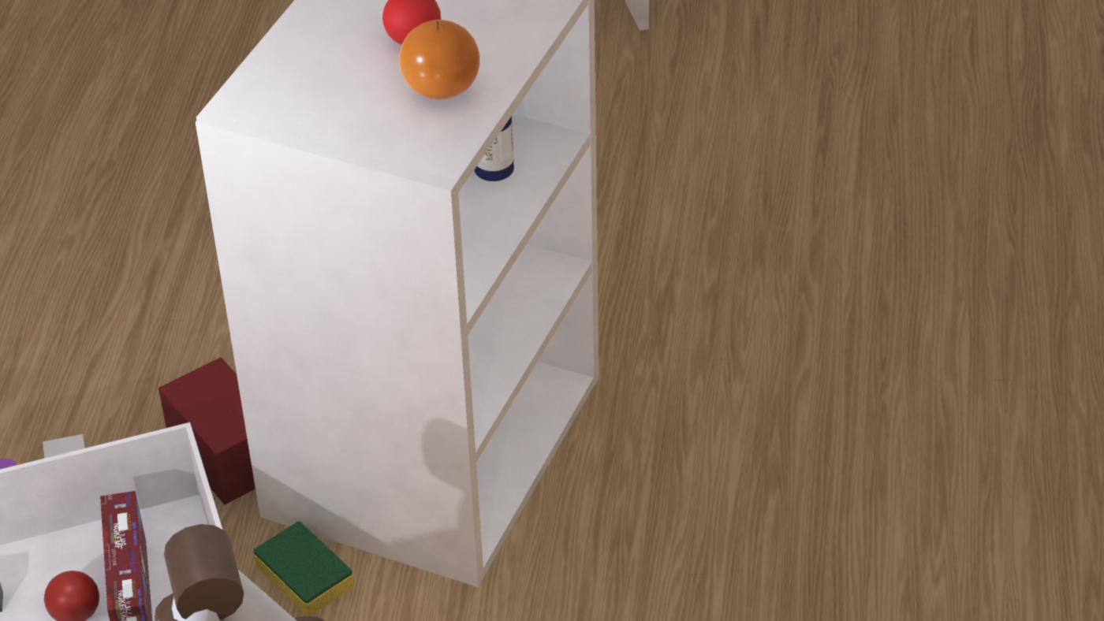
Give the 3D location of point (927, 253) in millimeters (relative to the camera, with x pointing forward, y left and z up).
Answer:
(3082, -491, 75)

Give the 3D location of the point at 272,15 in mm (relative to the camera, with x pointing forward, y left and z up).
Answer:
(3488, 413, 437)

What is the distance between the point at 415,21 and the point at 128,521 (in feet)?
2.23

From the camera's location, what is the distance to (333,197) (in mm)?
2353

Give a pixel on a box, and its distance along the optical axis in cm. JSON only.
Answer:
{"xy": [125, 559], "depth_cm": 261.6}

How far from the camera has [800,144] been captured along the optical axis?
3.25 m

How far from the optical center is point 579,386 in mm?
2899

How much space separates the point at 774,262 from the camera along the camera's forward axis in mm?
3075

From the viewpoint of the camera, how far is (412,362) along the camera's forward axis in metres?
2.47

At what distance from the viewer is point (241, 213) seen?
242.6 centimetres

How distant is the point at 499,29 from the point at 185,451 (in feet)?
2.15

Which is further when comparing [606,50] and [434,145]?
[606,50]

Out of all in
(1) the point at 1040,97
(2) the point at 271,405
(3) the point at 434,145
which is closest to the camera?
(3) the point at 434,145

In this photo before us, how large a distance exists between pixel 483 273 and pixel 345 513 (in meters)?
0.39

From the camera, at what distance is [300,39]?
2458 millimetres

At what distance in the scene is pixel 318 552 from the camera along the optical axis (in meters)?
2.70

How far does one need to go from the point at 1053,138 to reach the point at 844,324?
481 mm

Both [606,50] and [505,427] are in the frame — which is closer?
[505,427]
